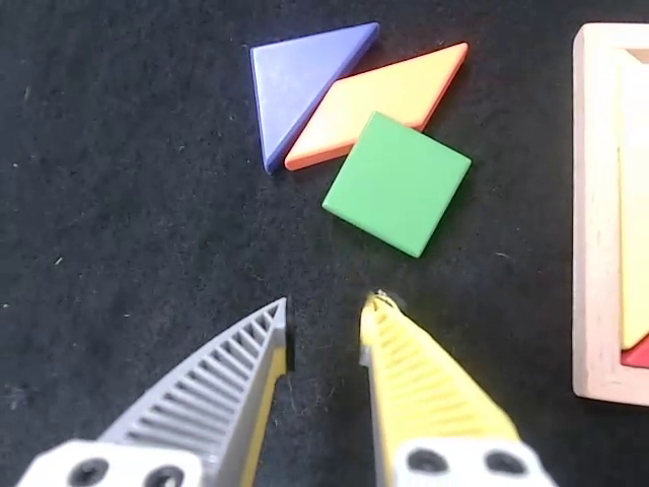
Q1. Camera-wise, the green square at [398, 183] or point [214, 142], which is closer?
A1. green square at [398, 183]

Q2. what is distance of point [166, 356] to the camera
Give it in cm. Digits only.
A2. 15.5

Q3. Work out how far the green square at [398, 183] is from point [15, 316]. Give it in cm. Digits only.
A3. 14.1

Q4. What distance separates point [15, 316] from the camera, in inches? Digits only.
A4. 6.5

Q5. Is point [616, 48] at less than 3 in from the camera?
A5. No.

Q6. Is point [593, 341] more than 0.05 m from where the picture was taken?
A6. Yes.

